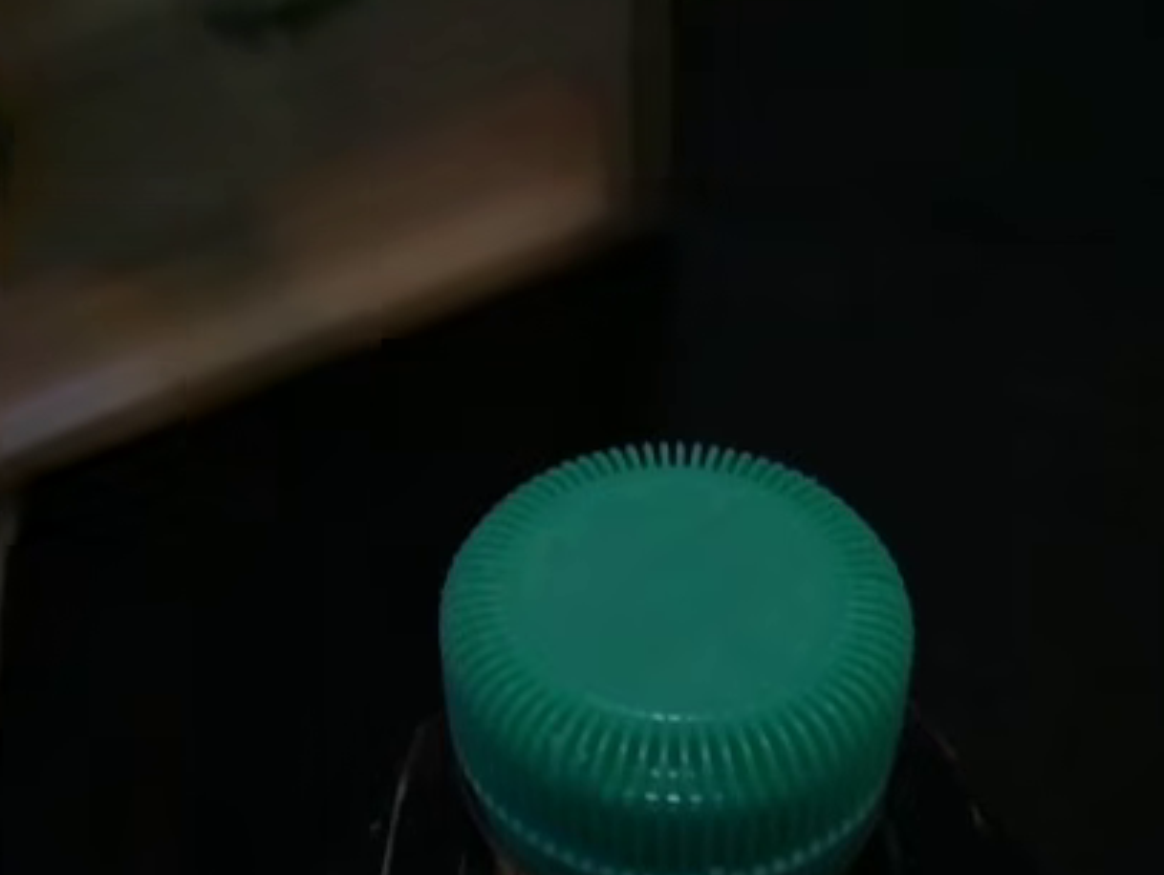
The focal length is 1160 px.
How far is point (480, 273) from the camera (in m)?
0.592
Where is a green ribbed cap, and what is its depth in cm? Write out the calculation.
Pixel: (678, 626)
Edge pixels: (446, 670), (904, 701)
Apparent size = sqrt((904 - 446)**2 + (701 - 670)**2) = 459 px
True size ~ 2.8 cm
Depth = focal length * true size / apparent size = 1160 * 2.8 / 459 = 7.1 cm
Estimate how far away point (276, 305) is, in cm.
57.4
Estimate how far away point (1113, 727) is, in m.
0.488
